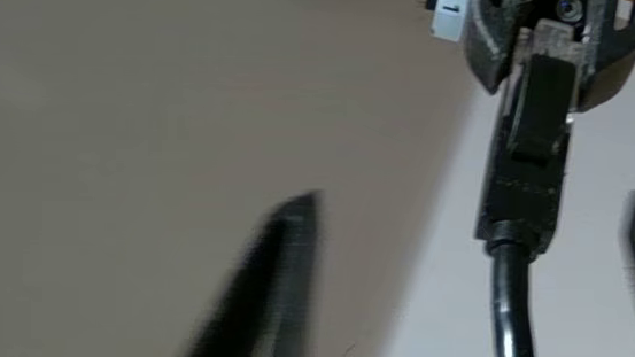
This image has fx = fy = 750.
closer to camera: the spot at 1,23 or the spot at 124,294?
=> spot at 124,294
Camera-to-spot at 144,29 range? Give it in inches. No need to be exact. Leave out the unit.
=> 20
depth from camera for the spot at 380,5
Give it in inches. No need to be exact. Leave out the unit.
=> 21
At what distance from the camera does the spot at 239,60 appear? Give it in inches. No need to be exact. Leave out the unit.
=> 20
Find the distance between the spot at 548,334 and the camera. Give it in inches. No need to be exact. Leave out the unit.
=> 17
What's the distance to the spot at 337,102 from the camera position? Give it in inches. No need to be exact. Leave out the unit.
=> 19
